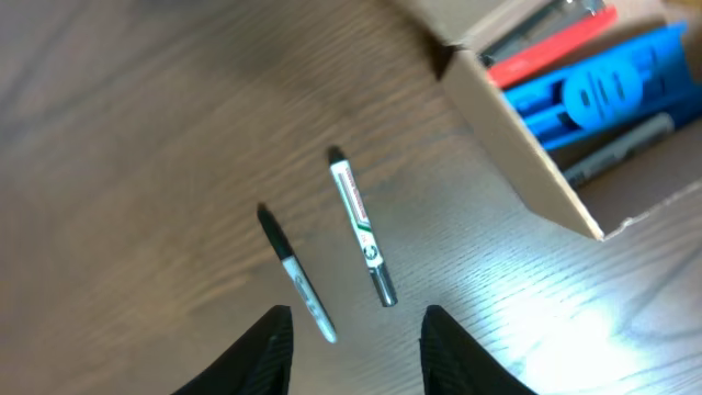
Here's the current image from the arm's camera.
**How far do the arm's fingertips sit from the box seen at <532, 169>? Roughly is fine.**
18 centimetres

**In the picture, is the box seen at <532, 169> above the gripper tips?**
yes

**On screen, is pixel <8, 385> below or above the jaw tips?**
below

